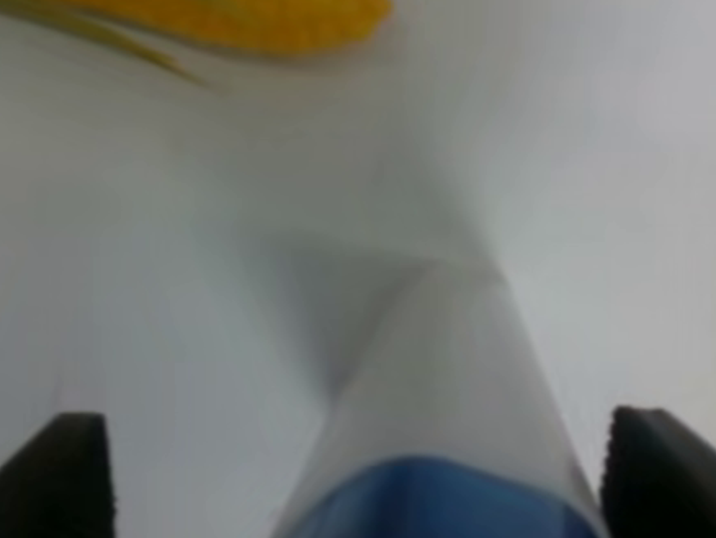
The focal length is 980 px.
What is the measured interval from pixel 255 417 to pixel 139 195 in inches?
2.32

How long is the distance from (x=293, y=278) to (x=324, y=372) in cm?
2.3

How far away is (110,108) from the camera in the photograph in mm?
227

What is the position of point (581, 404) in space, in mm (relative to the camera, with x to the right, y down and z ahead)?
(50, 31, 225)

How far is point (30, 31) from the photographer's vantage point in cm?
22.6

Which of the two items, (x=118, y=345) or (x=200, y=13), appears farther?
(x=118, y=345)

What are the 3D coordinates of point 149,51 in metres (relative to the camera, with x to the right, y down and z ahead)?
(-0.048, -0.050, 0.225)

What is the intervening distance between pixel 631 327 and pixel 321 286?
0.070m

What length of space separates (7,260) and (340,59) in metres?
0.093

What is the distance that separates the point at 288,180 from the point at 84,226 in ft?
0.164

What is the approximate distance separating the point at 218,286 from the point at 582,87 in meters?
0.094

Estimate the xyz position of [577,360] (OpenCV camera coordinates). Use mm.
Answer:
(49, 21, 224)

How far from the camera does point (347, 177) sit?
224mm

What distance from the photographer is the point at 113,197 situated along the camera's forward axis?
0.230m

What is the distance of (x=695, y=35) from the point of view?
0.213m

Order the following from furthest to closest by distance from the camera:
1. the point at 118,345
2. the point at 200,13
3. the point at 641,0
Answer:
the point at 118,345 > the point at 641,0 > the point at 200,13

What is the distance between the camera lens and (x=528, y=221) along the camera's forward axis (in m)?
0.222

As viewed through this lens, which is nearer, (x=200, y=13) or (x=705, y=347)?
(x=200, y=13)

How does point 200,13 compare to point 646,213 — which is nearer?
point 200,13

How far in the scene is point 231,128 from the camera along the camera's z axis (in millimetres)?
225

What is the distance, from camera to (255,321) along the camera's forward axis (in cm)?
23.0

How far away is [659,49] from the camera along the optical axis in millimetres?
215

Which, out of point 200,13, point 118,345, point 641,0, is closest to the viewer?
point 200,13
